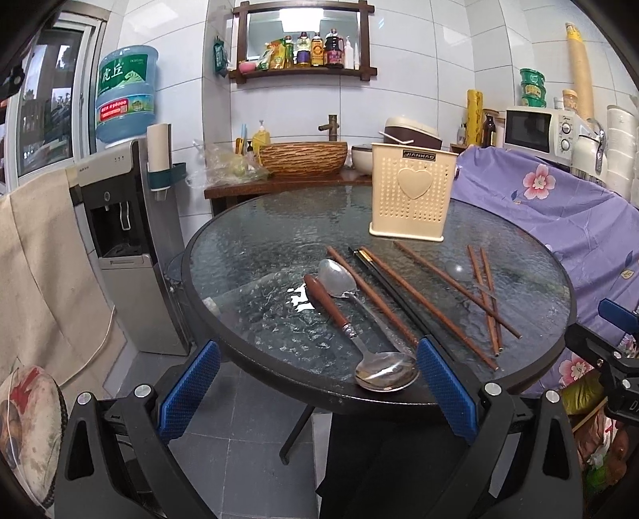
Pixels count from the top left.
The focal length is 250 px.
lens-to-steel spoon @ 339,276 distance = 10.6 inches
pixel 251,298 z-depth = 10.5 inches
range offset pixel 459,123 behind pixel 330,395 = 39.0 inches
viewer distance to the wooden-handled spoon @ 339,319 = 8.7 inches
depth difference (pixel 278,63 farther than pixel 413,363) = 29.1 inches
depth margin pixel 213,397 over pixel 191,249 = 17.6 inches
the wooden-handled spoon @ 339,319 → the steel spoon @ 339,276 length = 2.4 inches
